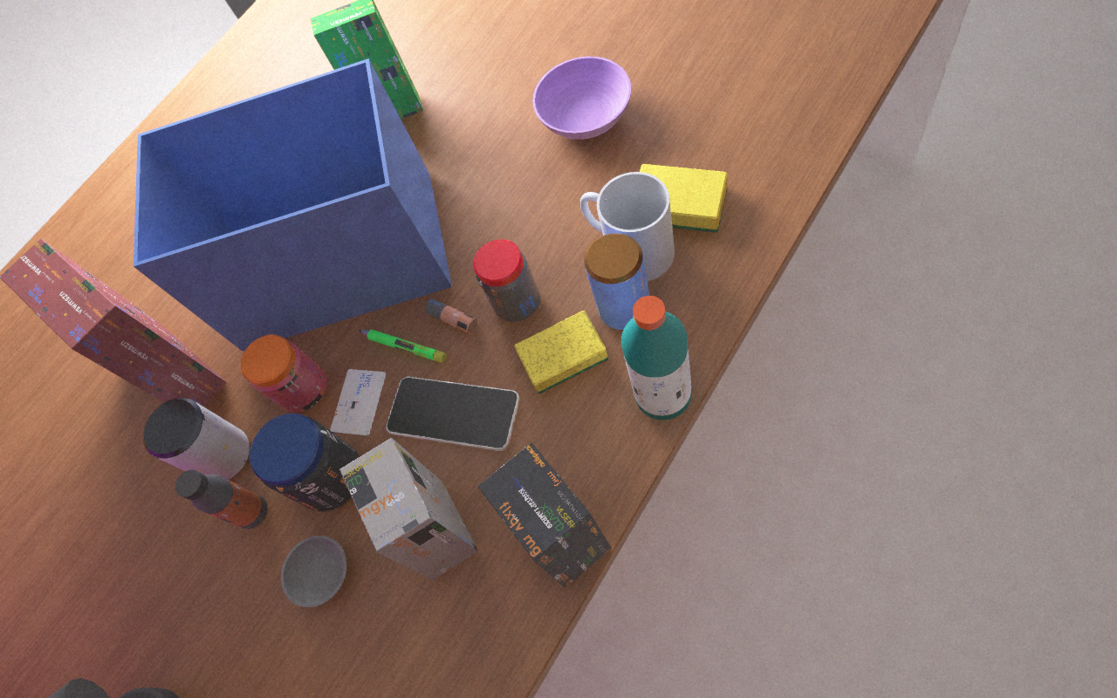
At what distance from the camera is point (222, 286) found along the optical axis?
0.92m

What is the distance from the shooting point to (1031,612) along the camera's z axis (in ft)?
4.17

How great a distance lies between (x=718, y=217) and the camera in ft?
3.18

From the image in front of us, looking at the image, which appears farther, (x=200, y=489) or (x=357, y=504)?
(x=200, y=489)

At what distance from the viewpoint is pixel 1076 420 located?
1387 millimetres

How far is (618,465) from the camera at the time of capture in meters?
0.88

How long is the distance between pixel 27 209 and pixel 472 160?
66.15 inches

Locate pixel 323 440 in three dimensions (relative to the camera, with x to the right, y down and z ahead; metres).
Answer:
(-0.259, 0.101, 0.853)

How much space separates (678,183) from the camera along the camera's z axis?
0.99m

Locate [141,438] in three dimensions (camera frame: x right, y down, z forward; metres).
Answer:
(-0.548, 0.118, 1.018)

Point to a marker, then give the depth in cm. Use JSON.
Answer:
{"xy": [405, 345], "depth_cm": 98.8}

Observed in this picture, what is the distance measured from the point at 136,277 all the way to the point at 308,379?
39.5cm

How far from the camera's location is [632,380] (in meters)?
0.83

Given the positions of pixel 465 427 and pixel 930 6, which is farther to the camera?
pixel 930 6

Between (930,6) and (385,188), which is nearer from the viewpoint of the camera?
(385,188)

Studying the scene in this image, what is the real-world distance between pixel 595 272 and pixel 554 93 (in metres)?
0.39

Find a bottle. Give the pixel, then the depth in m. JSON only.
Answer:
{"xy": [222, 498], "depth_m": 0.857}

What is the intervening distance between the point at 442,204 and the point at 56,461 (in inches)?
24.35

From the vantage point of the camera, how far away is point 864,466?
4.660 feet
